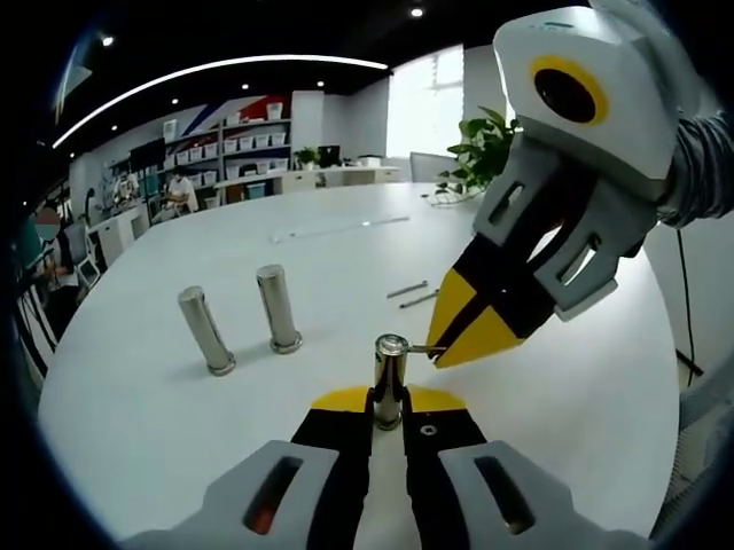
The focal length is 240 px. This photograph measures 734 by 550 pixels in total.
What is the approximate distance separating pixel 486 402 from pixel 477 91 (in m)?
3.251

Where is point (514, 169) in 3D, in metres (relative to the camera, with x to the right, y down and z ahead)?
(0.066, -0.056, 0.099)

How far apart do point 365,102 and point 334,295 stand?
558.1 centimetres

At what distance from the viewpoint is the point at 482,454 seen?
52 mm

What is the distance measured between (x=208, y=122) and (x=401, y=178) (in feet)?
14.816

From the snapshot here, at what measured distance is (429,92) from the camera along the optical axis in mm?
2840

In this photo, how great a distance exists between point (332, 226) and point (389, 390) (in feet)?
1.312

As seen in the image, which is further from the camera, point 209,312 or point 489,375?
point 489,375

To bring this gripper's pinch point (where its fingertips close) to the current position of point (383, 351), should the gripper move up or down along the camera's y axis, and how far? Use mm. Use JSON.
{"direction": "up", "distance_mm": 29}

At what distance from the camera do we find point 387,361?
3.86 inches

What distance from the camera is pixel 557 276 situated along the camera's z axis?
0.263 ft

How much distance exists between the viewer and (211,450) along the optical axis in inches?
3.49

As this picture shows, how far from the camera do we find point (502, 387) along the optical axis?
143 millimetres

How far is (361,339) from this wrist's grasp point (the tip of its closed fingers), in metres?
0.075

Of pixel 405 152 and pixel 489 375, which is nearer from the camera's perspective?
pixel 489 375

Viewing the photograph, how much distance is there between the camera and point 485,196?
0.364 ft

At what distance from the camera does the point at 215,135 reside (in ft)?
11.326

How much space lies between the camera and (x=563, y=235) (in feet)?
0.265

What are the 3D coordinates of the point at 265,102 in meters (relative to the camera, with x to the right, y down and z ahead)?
(-2.573, -3.946, 3.834)

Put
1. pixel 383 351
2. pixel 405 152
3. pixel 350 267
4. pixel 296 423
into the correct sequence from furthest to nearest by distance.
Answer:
1. pixel 405 152
2. pixel 350 267
3. pixel 296 423
4. pixel 383 351

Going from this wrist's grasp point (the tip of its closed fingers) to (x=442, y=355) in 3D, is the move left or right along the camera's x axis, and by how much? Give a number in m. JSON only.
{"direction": "right", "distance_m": 0.027}

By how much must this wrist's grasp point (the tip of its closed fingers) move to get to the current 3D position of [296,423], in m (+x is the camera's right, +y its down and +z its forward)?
(-0.054, 0.025, 0.003)

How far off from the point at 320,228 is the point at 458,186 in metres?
0.395

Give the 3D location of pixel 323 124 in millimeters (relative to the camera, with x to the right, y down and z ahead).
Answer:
(-1311, -3549, 4570)

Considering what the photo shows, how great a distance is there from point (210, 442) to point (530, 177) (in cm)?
22.6

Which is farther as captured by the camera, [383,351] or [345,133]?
[345,133]

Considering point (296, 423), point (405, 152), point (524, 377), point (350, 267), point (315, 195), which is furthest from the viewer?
point (405, 152)
